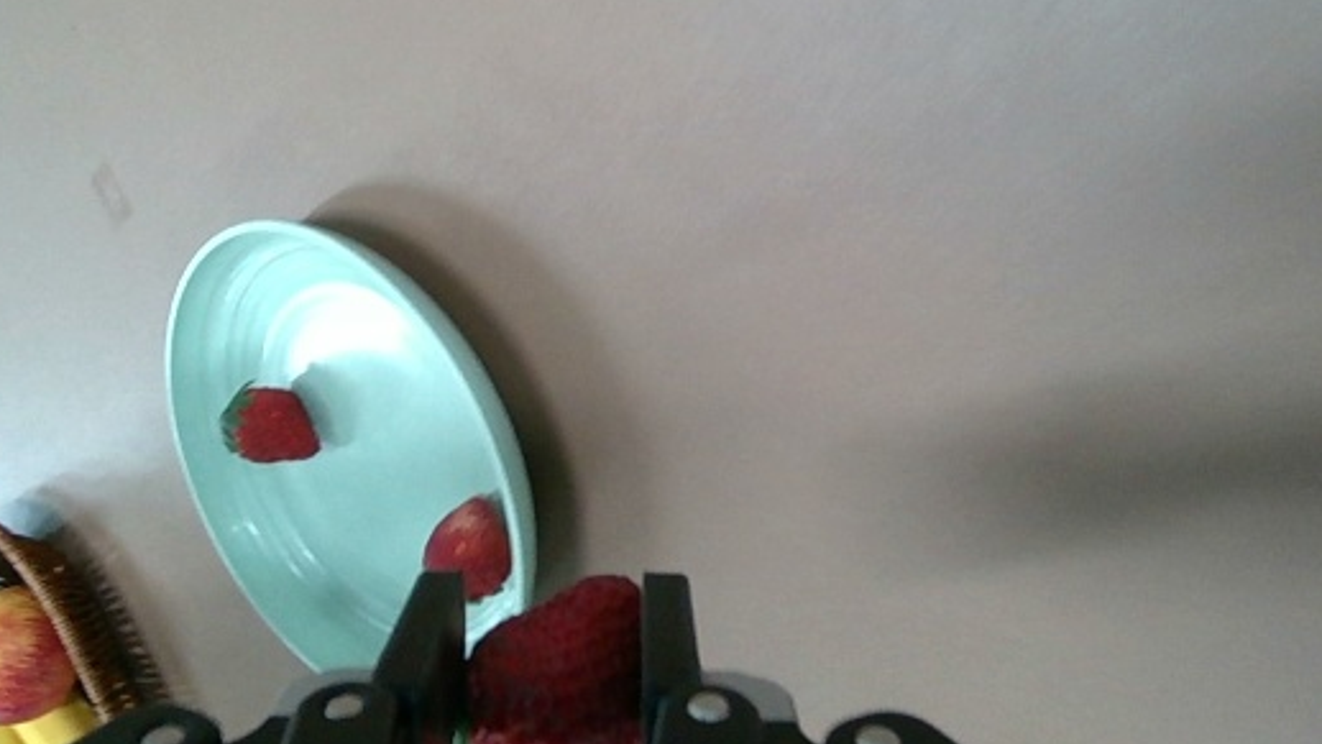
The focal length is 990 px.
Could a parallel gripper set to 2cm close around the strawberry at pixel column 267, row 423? No.
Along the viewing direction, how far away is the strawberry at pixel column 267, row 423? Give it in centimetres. Maybe 38.5cm.
